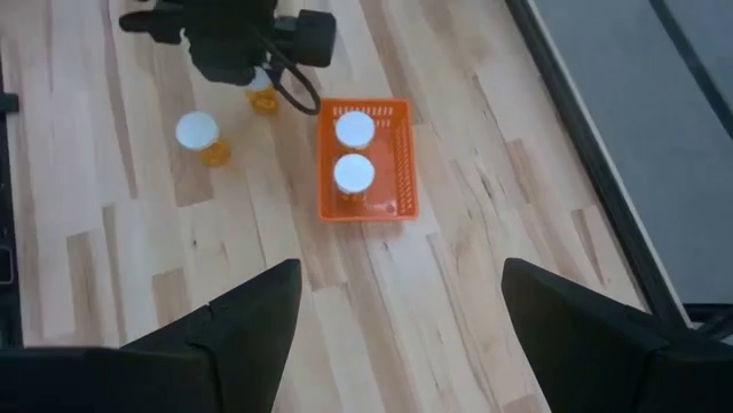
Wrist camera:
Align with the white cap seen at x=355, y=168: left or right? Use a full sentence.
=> The white cap seen at x=355, y=168 is positioned to the gripper's left.
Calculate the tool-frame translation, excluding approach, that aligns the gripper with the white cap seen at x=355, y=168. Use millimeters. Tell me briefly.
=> You'd move 25 mm to the left and 49 mm down.
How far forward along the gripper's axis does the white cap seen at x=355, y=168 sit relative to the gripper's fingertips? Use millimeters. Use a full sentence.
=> Measured along the approach axis, the fingertips are short of the white cap seen at x=355, y=168 by 310 mm.
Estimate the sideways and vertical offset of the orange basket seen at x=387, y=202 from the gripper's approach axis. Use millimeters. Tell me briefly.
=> Shift 14 mm to the right and 105 mm down.
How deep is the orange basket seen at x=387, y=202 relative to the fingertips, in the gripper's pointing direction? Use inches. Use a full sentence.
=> The remaining forward travel before the fingers are even with the orange basket seen at x=387, y=202 is 13.9 in.
